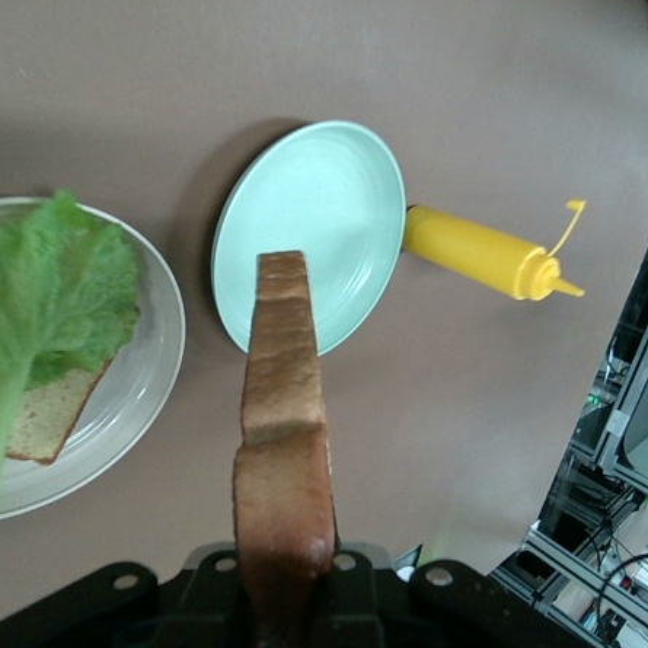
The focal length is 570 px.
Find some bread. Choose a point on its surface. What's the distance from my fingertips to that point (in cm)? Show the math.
Where the fingertips would meet: at (295, 519), depth ≈ 16.4 cm
Bread: at (283, 492), depth ≈ 10.8 cm
Forward = object depth - fingertip depth = 10.8 - 16.4 = -5.6 cm
Right of the fingertips ≈ 0.1 cm
Down from the fingertips ≈ -2.7 cm
Straight-line distance = √(forward² + right² + down²) = √((-5.6)² + 0.1² + (-2.7)²) = 6.2 cm
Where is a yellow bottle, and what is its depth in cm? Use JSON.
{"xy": [516, 267], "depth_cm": 47.6}
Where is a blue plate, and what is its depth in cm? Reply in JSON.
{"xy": [321, 194], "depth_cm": 46.5}
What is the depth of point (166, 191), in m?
0.372
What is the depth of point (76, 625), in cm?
9.7
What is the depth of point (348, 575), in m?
0.113
